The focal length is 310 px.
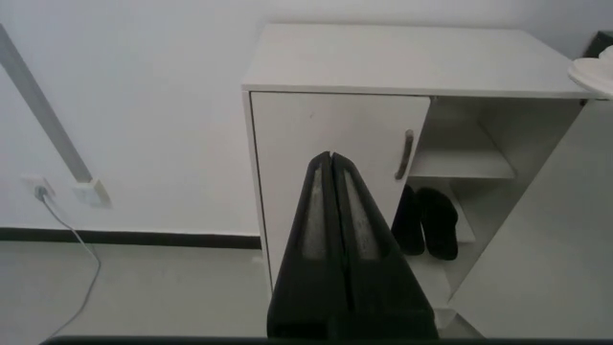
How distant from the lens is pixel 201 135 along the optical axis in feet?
2.369

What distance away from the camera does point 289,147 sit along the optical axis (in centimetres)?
42.6

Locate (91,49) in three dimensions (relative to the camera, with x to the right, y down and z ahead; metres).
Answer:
(-0.413, -0.244, 0.603)

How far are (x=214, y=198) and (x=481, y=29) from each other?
28.44 inches

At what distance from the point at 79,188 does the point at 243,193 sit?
0.421 meters

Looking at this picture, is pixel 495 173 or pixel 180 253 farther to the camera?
pixel 180 253

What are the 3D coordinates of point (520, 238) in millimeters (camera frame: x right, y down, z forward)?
(376, 109, 549)

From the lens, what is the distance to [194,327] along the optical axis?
0.829m

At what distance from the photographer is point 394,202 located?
0.500 m

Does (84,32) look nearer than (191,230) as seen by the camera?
Yes

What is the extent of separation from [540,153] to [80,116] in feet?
2.937

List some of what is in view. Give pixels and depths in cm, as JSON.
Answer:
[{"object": "dark slippers", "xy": [428, 220], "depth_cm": 69.3}, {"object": "shelf", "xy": [460, 165], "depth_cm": 55.7}]

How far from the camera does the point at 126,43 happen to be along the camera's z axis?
595 millimetres

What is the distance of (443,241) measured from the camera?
2.159 ft

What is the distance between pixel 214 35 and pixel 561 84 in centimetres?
54.8

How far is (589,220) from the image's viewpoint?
1.510 ft

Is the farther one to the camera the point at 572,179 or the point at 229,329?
the point at 229,329

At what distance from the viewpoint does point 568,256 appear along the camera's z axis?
0.508 metres
